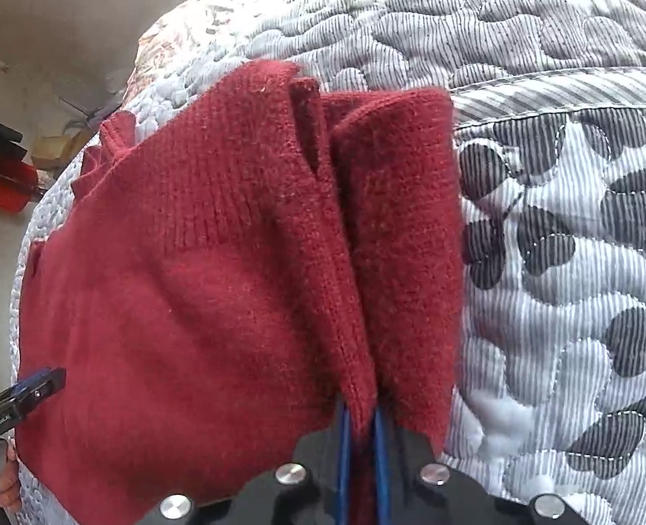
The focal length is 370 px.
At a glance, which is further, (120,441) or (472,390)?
(120,441)

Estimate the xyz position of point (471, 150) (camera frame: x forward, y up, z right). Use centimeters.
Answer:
(10.7, 3.7, 4.6)

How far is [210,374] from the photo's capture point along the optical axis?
14.4cm

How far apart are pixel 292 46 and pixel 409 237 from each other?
121 millimetres

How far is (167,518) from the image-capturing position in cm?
6.0

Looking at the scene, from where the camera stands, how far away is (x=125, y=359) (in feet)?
0.616

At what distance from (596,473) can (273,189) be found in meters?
0.138

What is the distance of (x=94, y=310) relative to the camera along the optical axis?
224 mm

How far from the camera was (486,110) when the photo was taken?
0.338 ft

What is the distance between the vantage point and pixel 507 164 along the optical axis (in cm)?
9.9

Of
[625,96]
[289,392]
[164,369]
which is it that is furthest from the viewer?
[164,369]

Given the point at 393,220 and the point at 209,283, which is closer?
the point at 393,220

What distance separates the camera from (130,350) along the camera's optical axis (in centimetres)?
18.5

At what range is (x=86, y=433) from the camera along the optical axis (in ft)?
0.663

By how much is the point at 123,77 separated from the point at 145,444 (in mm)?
2315

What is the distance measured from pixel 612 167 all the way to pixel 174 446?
0.663 ft

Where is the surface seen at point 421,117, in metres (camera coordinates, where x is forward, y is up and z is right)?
(0.094, 0.040, 0.026)

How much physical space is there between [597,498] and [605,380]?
0.040 m

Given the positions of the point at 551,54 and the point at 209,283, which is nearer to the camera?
the point at 551,54

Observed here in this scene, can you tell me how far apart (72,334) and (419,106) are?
0.979 feet

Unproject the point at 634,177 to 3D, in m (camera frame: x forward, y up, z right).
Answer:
(0.073, 0.027, 0.083)

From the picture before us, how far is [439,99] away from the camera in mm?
93

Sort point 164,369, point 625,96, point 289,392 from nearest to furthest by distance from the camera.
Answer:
point 625,96
point 289,392
point 164,369
